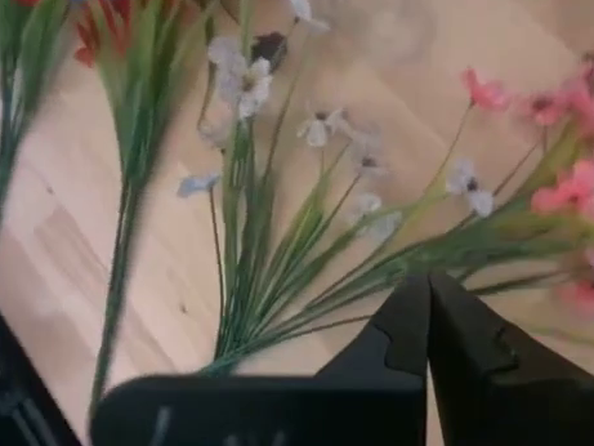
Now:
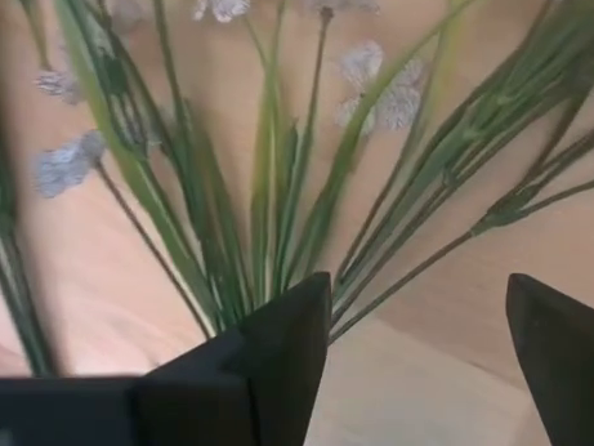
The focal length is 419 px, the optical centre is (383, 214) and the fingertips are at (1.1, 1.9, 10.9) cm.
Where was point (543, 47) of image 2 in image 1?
[457, 240]
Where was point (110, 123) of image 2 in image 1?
[229, 173]
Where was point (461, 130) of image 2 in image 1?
[402, 260]
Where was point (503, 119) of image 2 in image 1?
[422, 266]
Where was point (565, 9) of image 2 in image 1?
[474, 227]
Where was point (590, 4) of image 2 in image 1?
[488, 230]
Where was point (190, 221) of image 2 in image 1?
[242, 236]
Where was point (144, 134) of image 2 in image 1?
[242, 182]
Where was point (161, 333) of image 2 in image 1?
[191, 287]
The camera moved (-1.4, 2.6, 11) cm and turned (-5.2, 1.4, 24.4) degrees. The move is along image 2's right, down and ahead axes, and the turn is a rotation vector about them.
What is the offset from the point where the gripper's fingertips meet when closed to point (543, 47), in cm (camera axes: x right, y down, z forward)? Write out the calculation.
Match in image 1: (457, 240)
Lens distortion: small
Corrected for the turn = (457, 240) rotated by (5.2, -1.4, -24.4) degrees = (443, 172)
Shift in y = 172 - 47 = 125 px
Pixels from centre = 172 - 214 = -42 px
Depth = (focal length · move down - pixels from centre · move ahead) / shift = (419 · 2.6 - (-42) · 11) / 125 = (1089.4 - (-462)) / 125 = 1551.4 / 125 = 12.4 cm
Right of the camera = (x - centre x) · depth / focal length = (543 - 383) · 12.4 / 419 = 4.7 cm
Down from the camera = (y - centre y) · depth / focal length = (47 - 214) · 12.4 / 419 = -4.9 cm
From the fingertips = (right, down, depth) - fingertips = (4.7, -4.9, 12.4) - (1.1, 1.9, 10.9) = (3.6, -6.8, 1.5) cm
Is that point where the fingertips would close? no
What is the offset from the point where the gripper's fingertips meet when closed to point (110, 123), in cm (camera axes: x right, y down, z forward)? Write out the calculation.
Match in image 1: (229, 173)
Lens distortion: small
Corrected for the turn = (229, 173) rotated by (5.2, -1.4, -24.4) degrees = (205, 206)
Shift in x = 205 - 110 = 95 px
Pixels from centre = 205 - 383 = -178 px
Depth = (focal length · move right - pixels from centre · move ahead) / shift = (419 · (-1.4) - (-178) · 11) / 95 = (-586.6 - (-1958)) / 95 = 1371.4 / 95 = 14.4 cm
Right of the camera = (x - centre x) · depth / focal length = (110 - 383) · 14.4 / 419 = -9.4 cm
Down from the camera = (y - centre y) · depth / focal length = (123 - 214) · 14.4 / 419 = -3.1 cm
From the fingertips = (right, down, depth) - fingertips = (-9.4, -3.1, 14.4) - (1.1, 1.9, 10.9) = (-10.5, -5.0, 3.5) cm
Is that point where the fingertips would close? no
